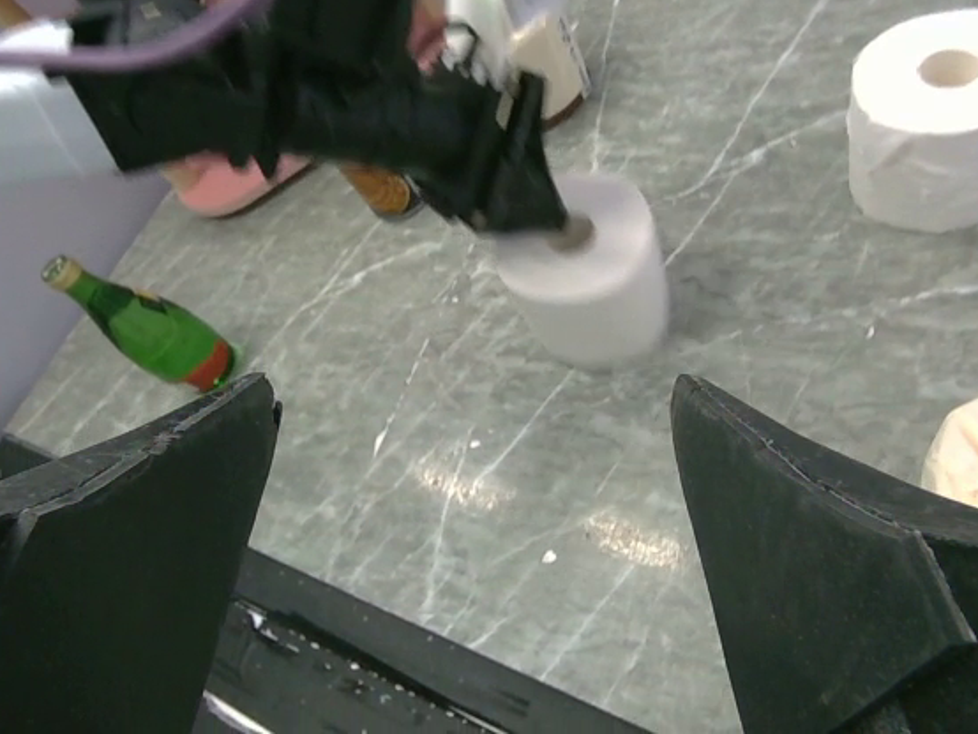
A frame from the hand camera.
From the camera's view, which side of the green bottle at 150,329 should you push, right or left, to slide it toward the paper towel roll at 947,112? Left
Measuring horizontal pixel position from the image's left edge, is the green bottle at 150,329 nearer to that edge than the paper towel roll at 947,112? Yes
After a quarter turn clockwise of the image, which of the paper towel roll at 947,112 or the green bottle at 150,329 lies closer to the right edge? The paper towel roll
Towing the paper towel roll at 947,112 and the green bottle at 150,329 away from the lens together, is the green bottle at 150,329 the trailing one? No
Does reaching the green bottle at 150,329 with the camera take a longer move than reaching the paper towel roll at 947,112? Yes
